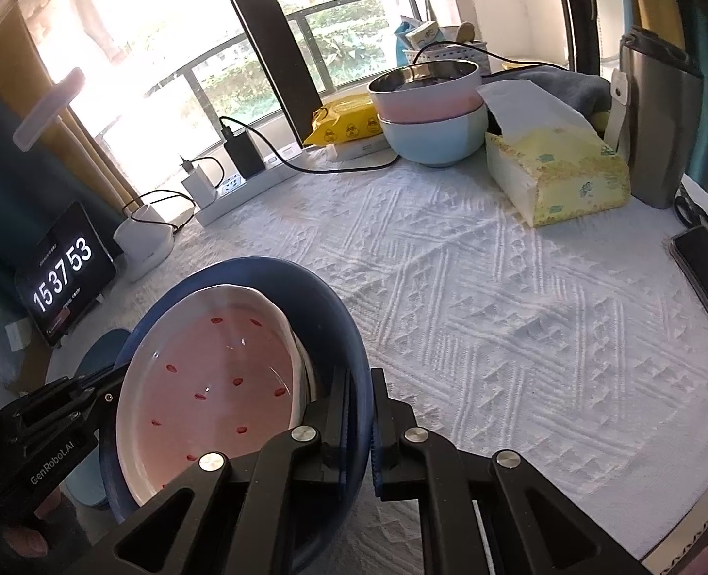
In this image, the depth of point (563,433) is roughly 4.7 inches.
The vector from point (563,433) to point (497,302) has a length of 3.8 inches.
The estimated depth of point (414,352) from the camera is 7.3 inches.
The range from the camera to point (307,133) is 20.3 inches.
Measured from the camera, point (166,391) is 5.7 inches away.
Compared with point (497,302), point (186,141) is farther from the lens by 55.0 inches.
The distance from the camera to point (491,472) is 2.4 inches.
